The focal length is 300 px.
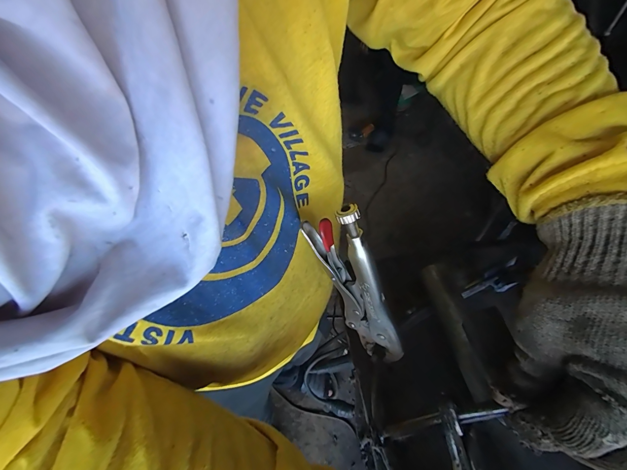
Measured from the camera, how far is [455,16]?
0.208m

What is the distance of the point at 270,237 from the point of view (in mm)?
226

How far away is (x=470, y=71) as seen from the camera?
8.42 inches

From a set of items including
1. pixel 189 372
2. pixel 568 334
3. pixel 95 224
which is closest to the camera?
pixel 95 224

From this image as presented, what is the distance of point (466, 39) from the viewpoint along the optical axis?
0.692 feet

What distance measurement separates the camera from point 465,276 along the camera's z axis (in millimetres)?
367

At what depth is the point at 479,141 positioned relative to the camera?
233 mm

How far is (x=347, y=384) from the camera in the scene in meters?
1.065

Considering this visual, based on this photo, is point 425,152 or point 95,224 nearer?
point 95,224

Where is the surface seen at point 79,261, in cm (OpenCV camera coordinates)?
(-11.5, 1.3, 14.8)

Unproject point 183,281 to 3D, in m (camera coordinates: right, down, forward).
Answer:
(-0.064, 0.023, 0.148)

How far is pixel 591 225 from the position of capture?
16.2 cm

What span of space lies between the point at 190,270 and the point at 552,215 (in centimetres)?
20.6

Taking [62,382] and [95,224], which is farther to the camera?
[62,382]

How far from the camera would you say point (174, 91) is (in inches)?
4.51

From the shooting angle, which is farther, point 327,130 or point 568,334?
point 327,130

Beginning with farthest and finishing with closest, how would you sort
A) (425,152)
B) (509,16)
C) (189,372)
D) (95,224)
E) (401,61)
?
(425,152) → (401,61) → (189,372) → (509,16) → (95,224)

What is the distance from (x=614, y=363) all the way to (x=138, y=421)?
26.0 cm

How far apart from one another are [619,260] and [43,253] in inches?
10.51

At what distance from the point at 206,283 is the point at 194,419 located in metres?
0.090

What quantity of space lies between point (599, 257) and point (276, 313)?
200mm

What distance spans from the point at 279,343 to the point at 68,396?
0.146 metres

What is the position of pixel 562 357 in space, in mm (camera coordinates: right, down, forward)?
(140, 69, 170)
